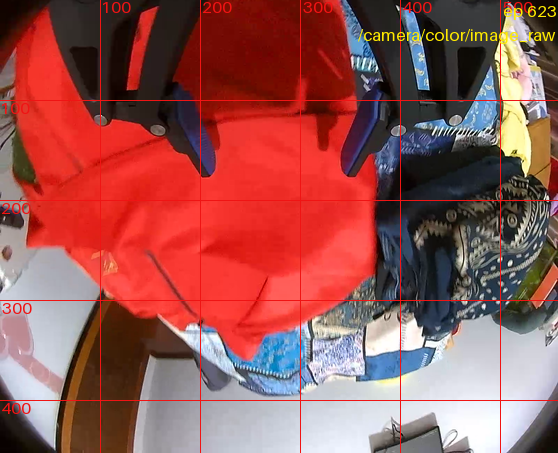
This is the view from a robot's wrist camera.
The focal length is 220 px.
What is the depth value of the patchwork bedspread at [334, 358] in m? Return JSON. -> {"answer_m": 0.481}
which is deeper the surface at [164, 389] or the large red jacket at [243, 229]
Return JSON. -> {"answer": "surface at [164, 389]"}
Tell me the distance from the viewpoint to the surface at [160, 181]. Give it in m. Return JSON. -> {"answer_m": 0.171}
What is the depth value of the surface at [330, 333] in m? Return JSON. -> {"answer_m": 0.353}
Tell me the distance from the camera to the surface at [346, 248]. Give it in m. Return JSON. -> {"answer_m": 0.210}
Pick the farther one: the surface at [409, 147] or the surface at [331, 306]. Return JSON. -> {"answer": "surface at [331, 306]"}
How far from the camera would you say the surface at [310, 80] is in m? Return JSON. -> {"answer_m": 0.121}
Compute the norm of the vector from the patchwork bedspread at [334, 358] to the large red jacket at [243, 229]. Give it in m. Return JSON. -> {"answer_m": 0.479}
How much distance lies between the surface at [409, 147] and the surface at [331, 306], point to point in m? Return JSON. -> {"answer_m": 0.238}
